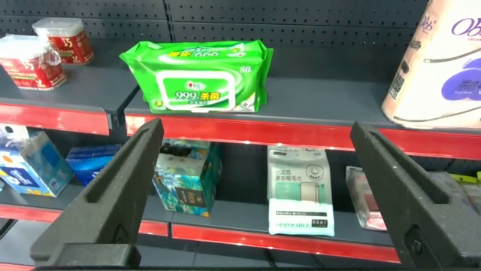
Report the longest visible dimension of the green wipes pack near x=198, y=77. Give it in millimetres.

193

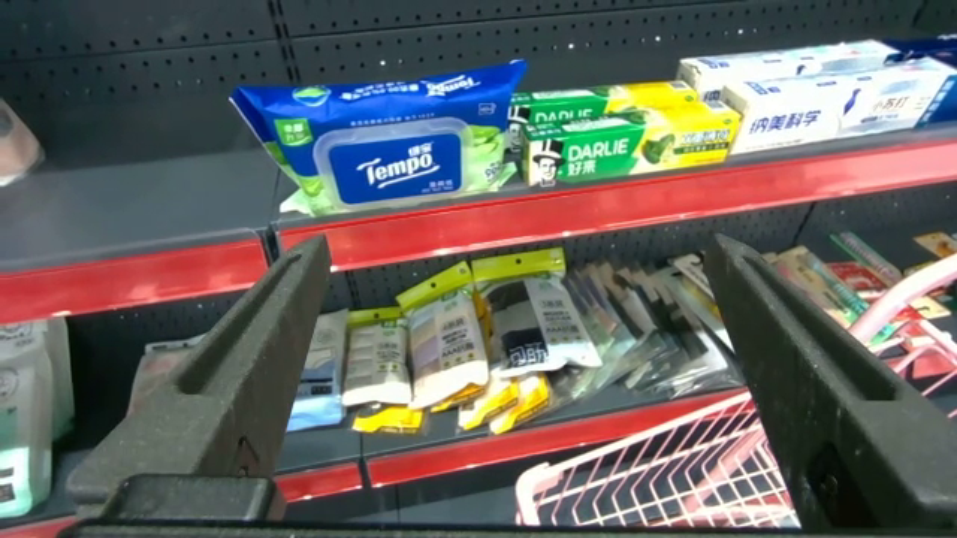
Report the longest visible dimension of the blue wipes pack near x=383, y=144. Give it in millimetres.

182

